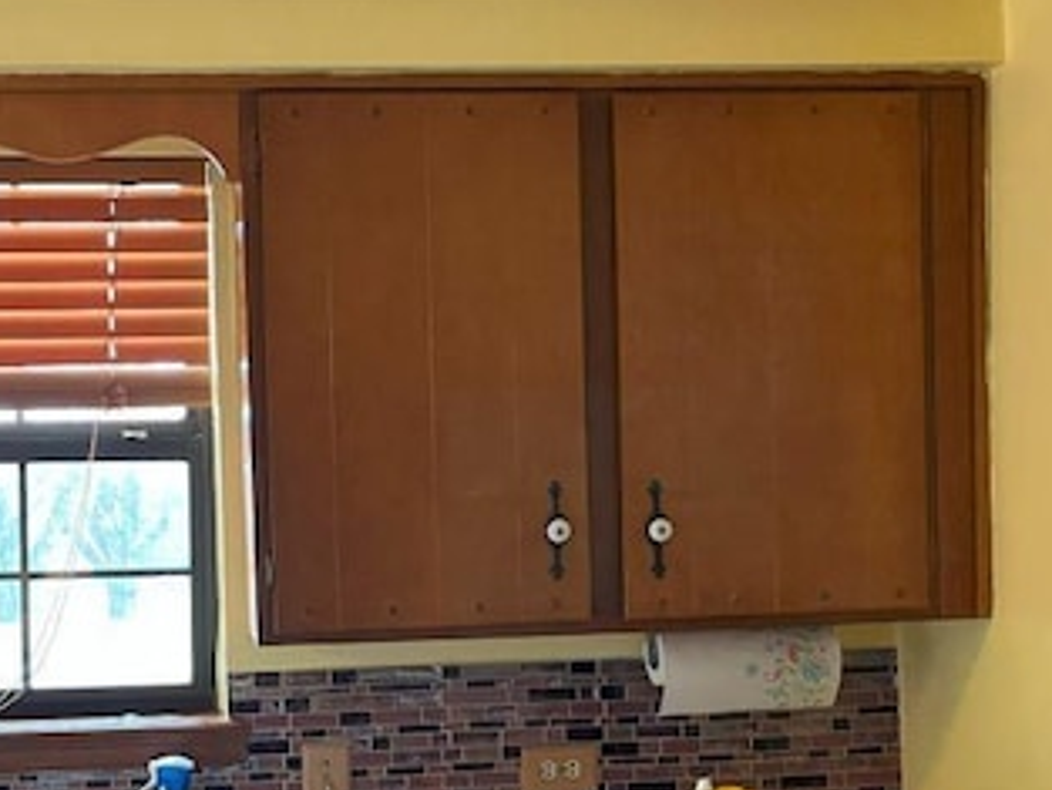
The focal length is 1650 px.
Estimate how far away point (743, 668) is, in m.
2.404
